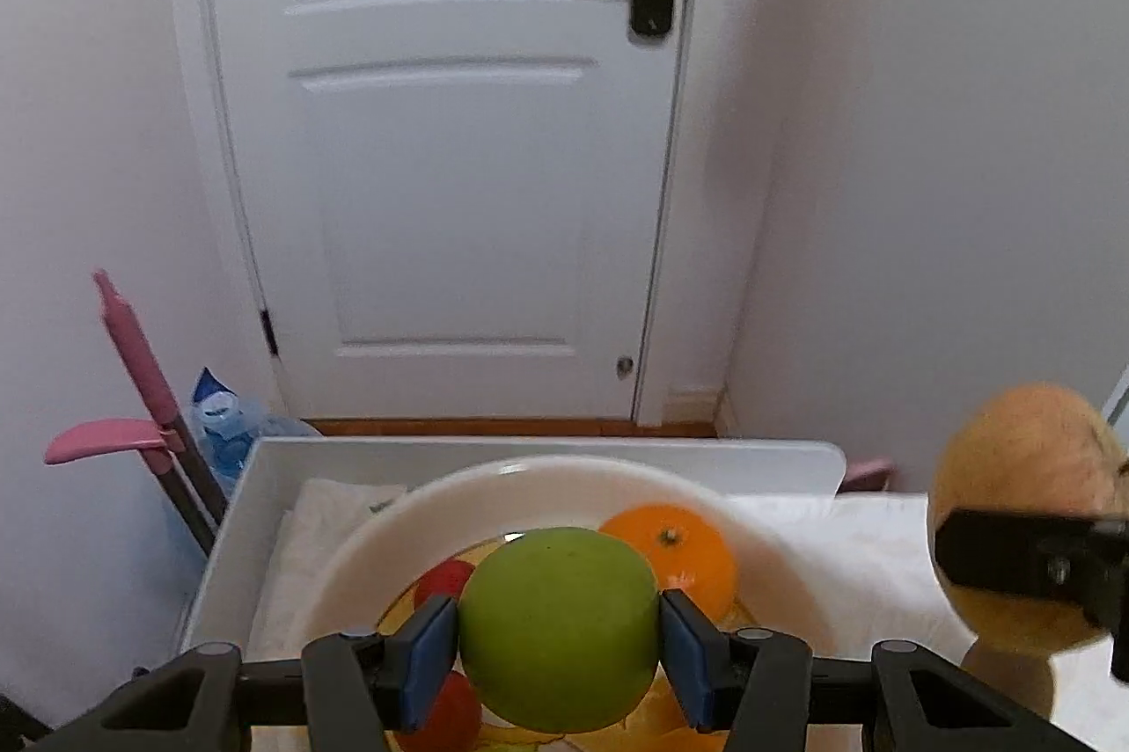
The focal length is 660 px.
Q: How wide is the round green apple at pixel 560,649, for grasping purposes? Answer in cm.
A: The round green apple at pixel 560,649 is approximately 4.2 centimetres in width.
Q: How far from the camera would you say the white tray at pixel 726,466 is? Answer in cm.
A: In camera coordinates, the white tray at pixel 726,466 has a depth of 28.8 centimetres.
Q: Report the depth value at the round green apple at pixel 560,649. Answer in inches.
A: From the viewpoint of this photo, the round green apple at pixel 560,649 is 5.0 inches away.
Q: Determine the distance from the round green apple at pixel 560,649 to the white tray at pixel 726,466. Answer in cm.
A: Going straight from the round green apple at pixel 560,649 to the white tray at pixel 726,466 covers 18.0 centimetres.
